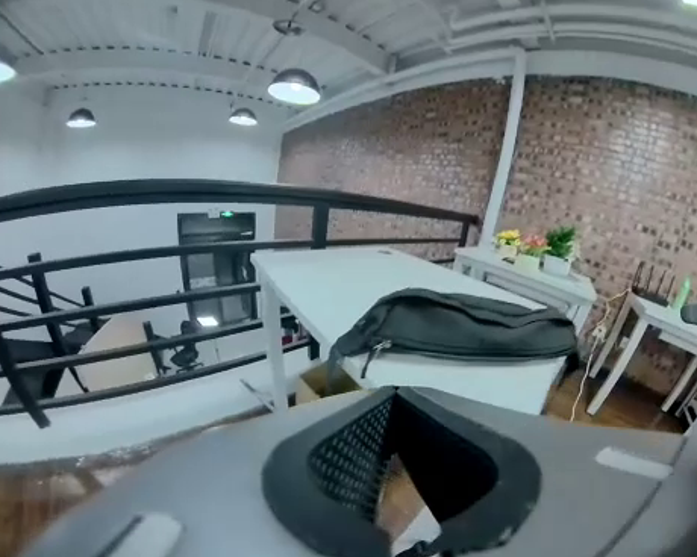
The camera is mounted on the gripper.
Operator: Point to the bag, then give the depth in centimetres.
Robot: (x=455, y=321), 30.6 cm
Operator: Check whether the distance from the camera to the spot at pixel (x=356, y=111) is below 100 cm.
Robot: No.
